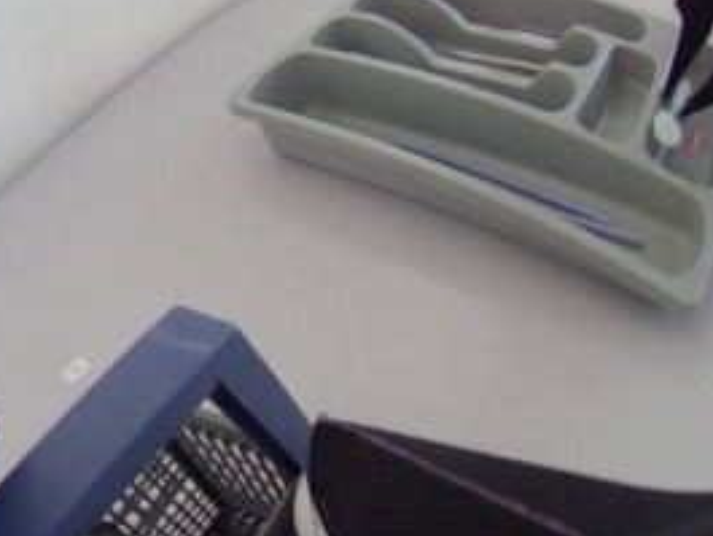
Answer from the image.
Input: Along the optical axis, what's the offset from the blue handle @ (x=178, y=399) to the spot at pixel (x=369, y=162) in centimetres? Just the number.
Output: 30.8
Input: Which of these two is further from the camera: the spot at pixel (x=407, y=278), the spot at pixel (x=563, y=57)?
Output: spot at pixel (x=563, y=57)
Input: What's the camera depth reading for the spot at pixel (x=493, y=386) in centimetres? Just the number.
Output: 32.8
